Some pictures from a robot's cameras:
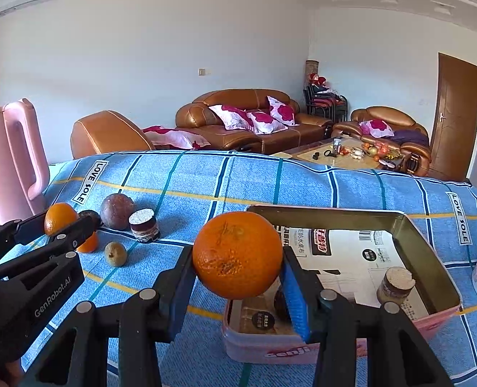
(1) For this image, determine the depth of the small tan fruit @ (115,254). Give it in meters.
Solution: Its depth is about 0.202 metres.
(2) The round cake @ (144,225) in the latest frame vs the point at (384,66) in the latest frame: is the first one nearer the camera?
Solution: yes
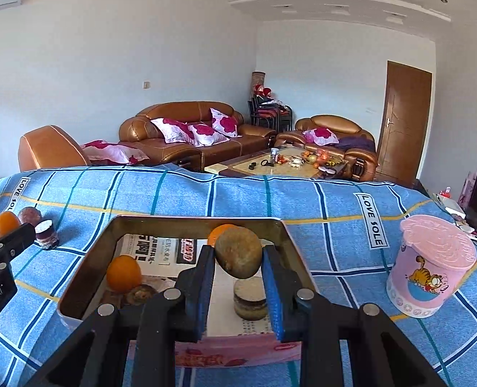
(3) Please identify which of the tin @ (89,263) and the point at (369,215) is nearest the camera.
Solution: It looks like the tin @ (89,263) is nearer.
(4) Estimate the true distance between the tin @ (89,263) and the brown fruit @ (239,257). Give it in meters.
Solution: About 0.155 metres, straight-line.
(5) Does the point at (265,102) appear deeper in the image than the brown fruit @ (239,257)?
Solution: yes
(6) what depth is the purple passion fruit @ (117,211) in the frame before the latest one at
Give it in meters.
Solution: Close to 0.250 metres.
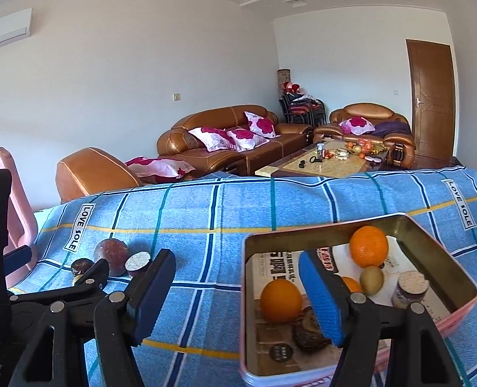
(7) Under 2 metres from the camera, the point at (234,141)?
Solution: no
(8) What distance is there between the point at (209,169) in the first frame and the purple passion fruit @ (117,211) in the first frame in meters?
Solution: It's about 0.144 metres.
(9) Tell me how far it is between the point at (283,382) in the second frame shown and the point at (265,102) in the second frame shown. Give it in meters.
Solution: About 3.988 metres apart.
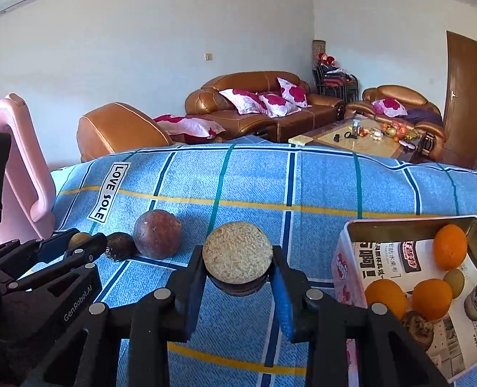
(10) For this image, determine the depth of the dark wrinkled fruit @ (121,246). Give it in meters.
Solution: It's roughly 0.200 metres from the lens.
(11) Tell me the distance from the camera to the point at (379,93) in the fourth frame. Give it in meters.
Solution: Estimated at 2.762 metres.
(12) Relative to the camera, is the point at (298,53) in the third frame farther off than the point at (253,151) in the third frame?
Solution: yes
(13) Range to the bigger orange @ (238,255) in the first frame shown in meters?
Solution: Somewhere near 0.094 metres.
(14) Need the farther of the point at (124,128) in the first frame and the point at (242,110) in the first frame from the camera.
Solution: The point at (242,110) in the first frame, by depth.
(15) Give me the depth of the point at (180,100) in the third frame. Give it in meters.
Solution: I'd say 2.537 metres.
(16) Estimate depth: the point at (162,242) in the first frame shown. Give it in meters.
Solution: It's about 0.249 metres away.
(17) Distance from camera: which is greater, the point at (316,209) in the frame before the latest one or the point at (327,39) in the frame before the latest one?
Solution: Probably the point at (327,39) in the frame before the latest one.
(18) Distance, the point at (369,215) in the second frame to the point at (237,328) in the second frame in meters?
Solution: About 0.243 metres, straight-line.
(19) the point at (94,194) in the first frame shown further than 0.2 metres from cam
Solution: yes
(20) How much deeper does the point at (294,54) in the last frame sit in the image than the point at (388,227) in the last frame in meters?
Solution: That's about 3.002 metres.
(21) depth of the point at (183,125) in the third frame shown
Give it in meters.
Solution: That's 2.444 metres.
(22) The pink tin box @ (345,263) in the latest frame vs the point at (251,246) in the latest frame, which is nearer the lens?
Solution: The point at (251,246) in the latest frame is closest.
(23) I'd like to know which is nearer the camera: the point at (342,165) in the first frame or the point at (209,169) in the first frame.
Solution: Pretty sure it's the point at (209,169) in the first frame.
